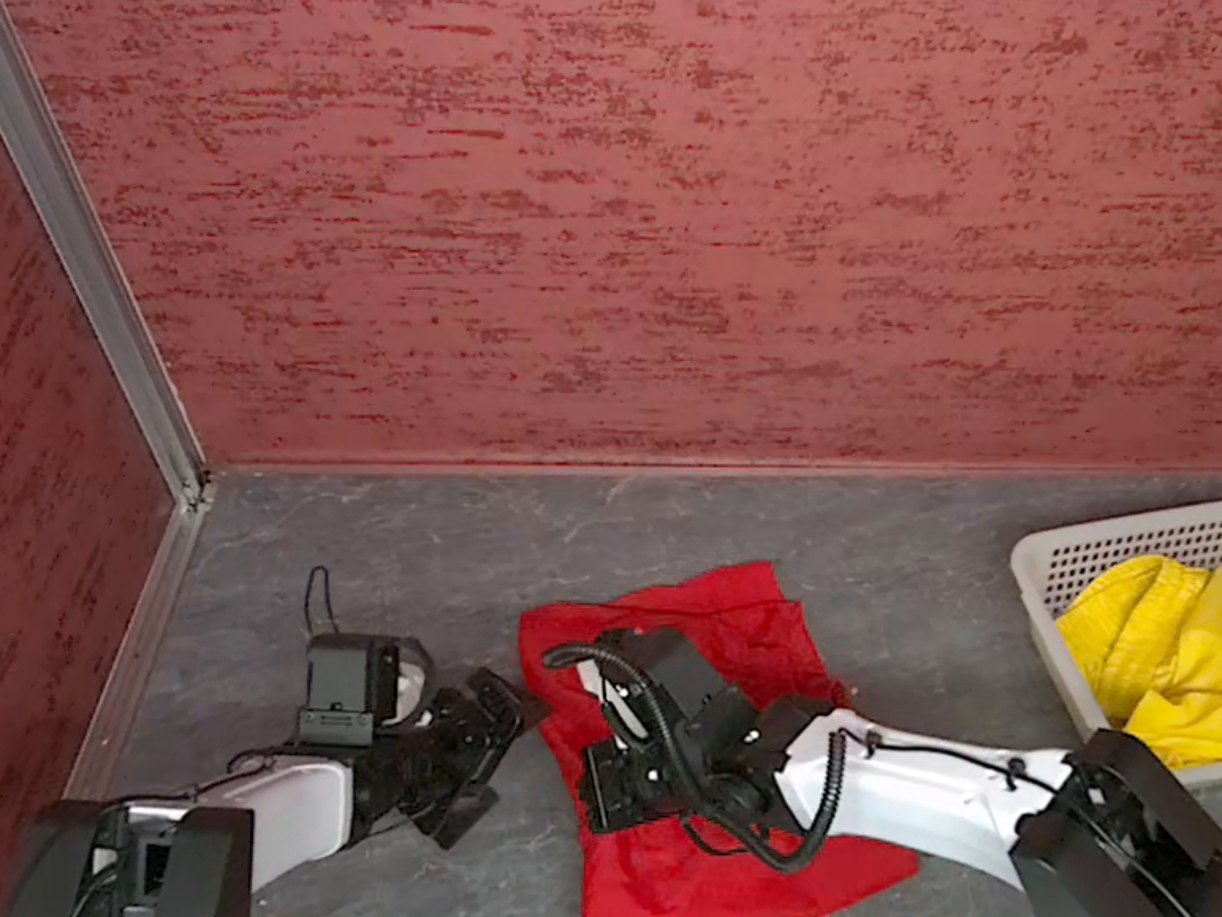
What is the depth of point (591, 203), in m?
1.017
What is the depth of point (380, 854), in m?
0.957
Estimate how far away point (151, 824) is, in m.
0.530
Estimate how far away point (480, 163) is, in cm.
98.6
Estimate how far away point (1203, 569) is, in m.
1.091
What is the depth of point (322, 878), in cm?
94.4
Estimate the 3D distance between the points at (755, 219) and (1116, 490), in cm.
50.4
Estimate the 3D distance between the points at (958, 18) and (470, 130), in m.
0.404
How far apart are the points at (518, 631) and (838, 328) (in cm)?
43.0
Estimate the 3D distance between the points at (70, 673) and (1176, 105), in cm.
108.6
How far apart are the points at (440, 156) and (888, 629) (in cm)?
59.3
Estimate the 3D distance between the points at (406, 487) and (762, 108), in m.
0.544
